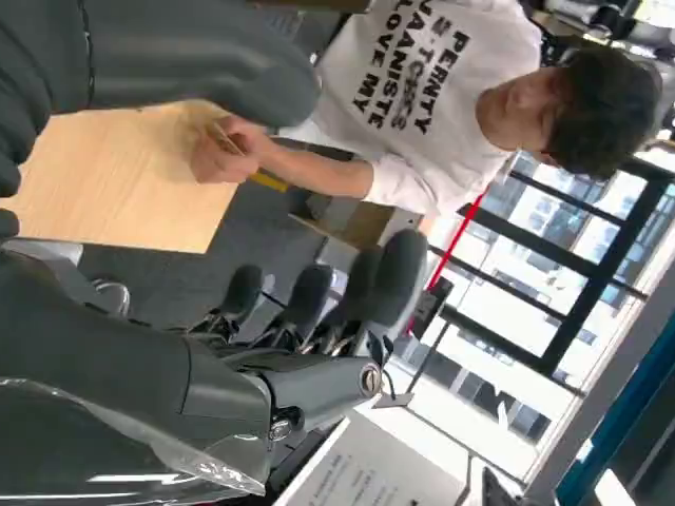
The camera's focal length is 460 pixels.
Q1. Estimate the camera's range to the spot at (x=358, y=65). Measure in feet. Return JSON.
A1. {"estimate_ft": 3.5}

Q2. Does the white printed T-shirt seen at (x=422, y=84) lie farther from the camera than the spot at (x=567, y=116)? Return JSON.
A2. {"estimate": true}

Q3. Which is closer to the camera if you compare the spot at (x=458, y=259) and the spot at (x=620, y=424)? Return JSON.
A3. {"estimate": "spot at (x=620, y=424)"}

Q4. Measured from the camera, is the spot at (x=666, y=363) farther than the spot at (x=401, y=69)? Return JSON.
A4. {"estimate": true}

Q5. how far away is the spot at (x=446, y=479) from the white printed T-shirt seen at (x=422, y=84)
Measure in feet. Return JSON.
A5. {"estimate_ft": 15.4}

